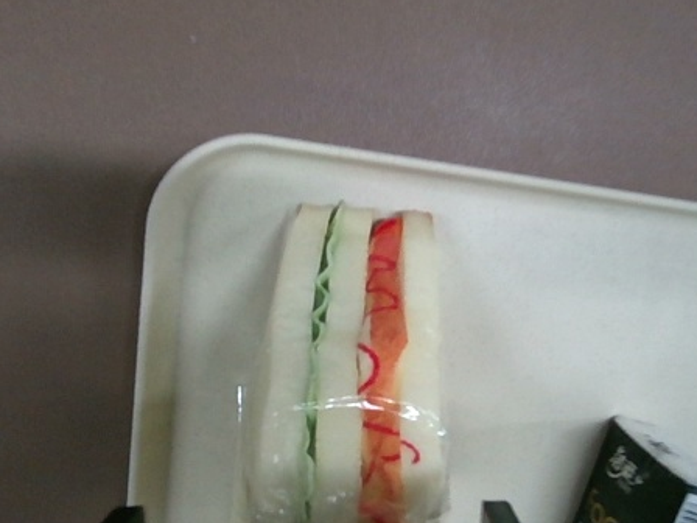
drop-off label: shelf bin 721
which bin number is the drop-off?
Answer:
The drop-off is bin 721.
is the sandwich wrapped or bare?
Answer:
It's wrapped in clear plastic.
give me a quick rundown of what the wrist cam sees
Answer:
A wrapped sandwich with green and red-orange fillings sits on a cream tray against a plain brownish surface. A dark carton-like item with light lettering is partly visible at the lower right. Dark gripper tips poke in at the bottom edge.
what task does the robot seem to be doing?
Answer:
Probably picking up the sandwich from the tray.
For the spot at column 352, row 246 and the sandwich near column 349, row 422, whose distance to the camera is larger? Reply in plain English.
Answer:
The spot at column 352, row 246, it's more distant.
Which is more close to camera, the spot at column 434, row 441 or the spot at column 53, row 515? Reply in plain English.
Answer:
That's the spot at column 434, row 441.
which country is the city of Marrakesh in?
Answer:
Marrakesh is in Morocco.
